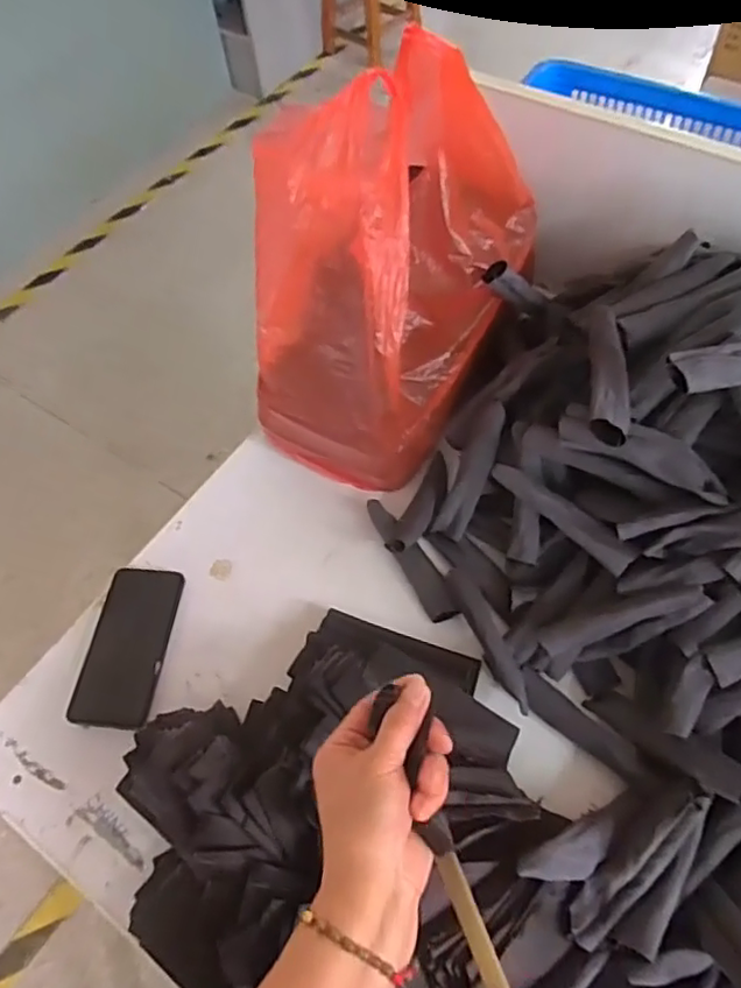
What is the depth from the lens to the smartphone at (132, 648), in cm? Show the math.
Edge pixels: (148, 569), (103, 727)
Physical size parallel to the image plane ≈ 16.9 cm
Apparent size = √((148 − 103)² + (727 − 569)²) = 164 px
Focal length ≈ 680 px
Depth = focal length × physical size / apparent size = 680 × 16.9 / 164 = 70.1 cm
